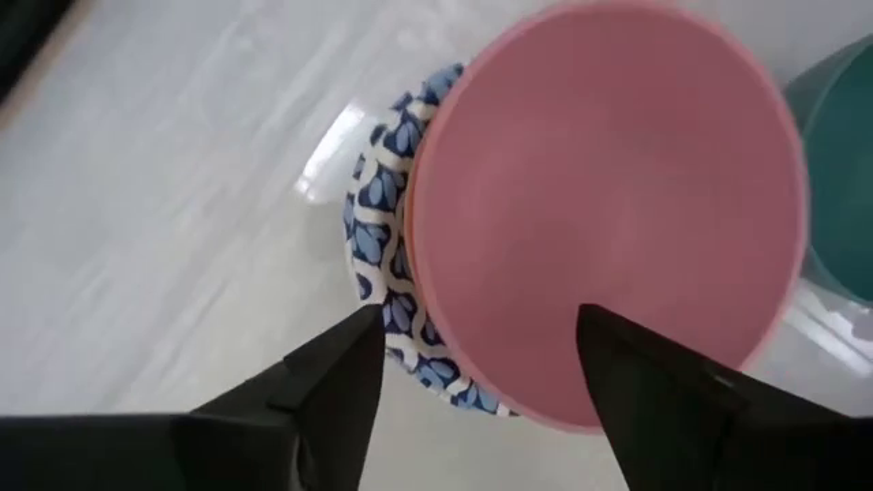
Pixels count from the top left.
The remaining forward travel before the fingers are even with the green bowl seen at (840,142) is 18.2 cm.
To point right at the green bowl, I need to shift 23.8 cm right and 2.6 cm up.
